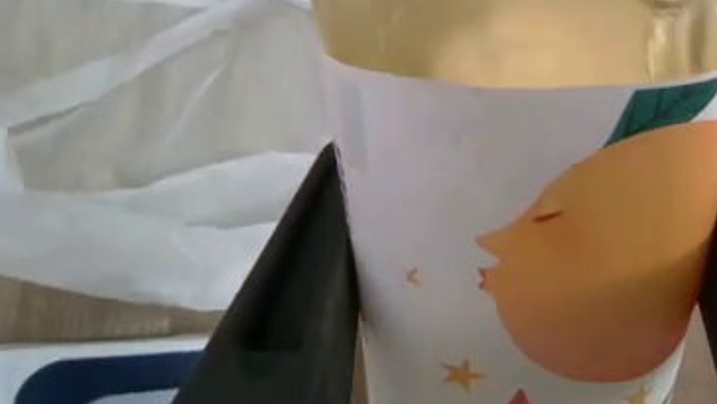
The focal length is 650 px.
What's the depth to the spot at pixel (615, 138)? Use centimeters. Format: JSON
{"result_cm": 7.2}

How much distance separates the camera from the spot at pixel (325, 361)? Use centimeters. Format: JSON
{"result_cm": 8.1}

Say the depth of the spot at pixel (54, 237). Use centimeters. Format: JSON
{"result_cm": 18.6}

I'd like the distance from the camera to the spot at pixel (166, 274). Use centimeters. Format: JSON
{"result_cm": 22.0}

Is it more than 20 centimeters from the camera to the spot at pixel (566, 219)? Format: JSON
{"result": false}

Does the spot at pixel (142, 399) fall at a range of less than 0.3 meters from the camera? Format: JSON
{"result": true}

